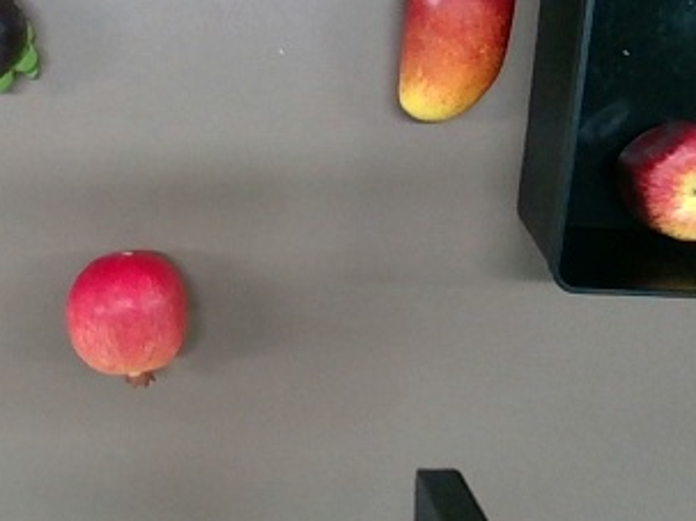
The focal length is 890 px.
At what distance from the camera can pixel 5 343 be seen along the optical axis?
597 mm

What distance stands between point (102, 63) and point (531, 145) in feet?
0.901

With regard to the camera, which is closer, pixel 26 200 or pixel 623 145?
pixel 26 200

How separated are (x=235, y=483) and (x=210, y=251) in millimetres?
175

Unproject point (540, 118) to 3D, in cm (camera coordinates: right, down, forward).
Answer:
(11.5, -8.7, 55.5)

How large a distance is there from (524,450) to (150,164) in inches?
13.04

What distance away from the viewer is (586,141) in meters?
0.599

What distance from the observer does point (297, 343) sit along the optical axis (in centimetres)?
62.0

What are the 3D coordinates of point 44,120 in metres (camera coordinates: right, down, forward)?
(-0.195, -0.089, 0.549)

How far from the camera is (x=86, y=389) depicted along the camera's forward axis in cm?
61.5

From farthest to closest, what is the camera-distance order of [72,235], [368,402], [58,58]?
1. [368,402]
2. [72,235]
3. [58,58]

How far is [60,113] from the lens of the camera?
0.548 meters

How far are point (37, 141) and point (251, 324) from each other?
7.44 inches

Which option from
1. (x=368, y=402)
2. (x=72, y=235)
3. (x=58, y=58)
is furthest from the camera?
(x=368, y=402)

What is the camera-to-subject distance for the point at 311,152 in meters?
0.577

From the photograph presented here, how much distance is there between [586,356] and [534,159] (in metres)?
0.160

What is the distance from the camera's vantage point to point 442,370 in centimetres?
64.0

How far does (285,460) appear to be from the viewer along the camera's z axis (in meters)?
0.649

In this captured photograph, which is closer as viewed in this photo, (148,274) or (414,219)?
(148,274)

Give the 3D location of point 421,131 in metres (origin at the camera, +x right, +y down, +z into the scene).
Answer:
(0.046, -0.084, 0.582)

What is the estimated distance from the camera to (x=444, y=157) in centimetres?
59.0

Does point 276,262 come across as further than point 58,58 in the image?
Yes

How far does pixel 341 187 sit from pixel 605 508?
307 millimetres
